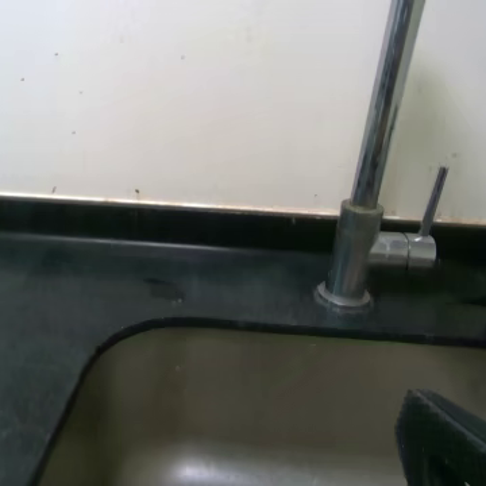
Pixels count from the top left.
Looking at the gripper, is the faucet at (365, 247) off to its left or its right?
Right.
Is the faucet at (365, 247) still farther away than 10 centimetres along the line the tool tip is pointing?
Yes.
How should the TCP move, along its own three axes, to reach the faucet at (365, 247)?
Right: 16.1 centimetres, down: 12.0 centimetres, forward: 28.9 centimetres.
